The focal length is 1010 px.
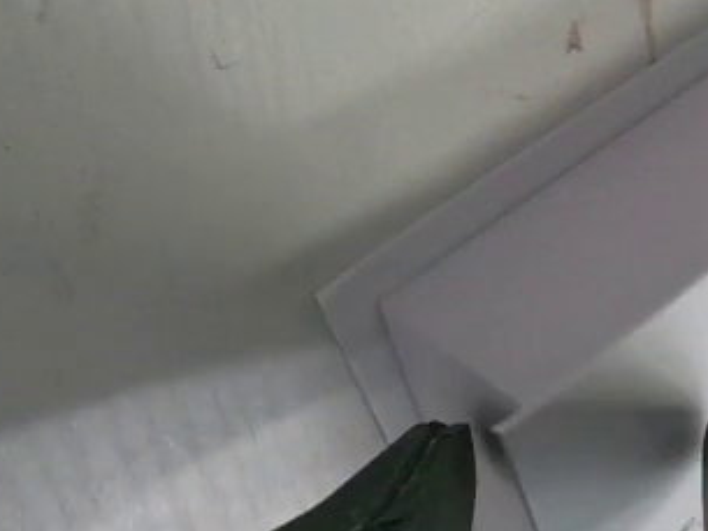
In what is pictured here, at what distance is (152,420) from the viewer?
0.145m

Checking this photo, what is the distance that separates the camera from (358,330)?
15.8 centimetres

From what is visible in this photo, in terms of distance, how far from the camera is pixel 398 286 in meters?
0.158

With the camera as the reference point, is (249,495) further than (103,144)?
Yes

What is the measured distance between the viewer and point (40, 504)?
14.1 centimetres

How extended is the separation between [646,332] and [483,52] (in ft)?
0.162

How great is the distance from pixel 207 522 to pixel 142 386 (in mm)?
27

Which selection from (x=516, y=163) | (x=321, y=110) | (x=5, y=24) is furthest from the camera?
(x=516, y=163)

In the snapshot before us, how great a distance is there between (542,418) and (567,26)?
0.217 feet

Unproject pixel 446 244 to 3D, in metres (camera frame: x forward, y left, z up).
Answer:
(0.159, -0.015, 0.003)

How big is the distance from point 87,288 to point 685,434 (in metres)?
0.086

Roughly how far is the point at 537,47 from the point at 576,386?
57 mm

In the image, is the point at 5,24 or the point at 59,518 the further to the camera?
the point at 59,518

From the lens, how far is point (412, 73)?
146mm

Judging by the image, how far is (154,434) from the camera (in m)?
0.146

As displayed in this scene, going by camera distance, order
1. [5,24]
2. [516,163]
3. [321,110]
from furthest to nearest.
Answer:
1. [516,163]
2. [321,110]
3. [5,24]

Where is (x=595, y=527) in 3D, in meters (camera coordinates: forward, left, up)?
(0.141, -0.035, -0.038)

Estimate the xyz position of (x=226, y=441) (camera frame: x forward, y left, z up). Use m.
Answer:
(0.153, 0.018, -0.026)

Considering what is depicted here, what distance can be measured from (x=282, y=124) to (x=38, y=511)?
60 millimetres

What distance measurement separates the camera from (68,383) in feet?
0.448

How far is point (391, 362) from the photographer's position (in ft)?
0.534

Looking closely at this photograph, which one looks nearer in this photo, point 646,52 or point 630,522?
point 630,522

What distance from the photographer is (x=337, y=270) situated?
152 mm
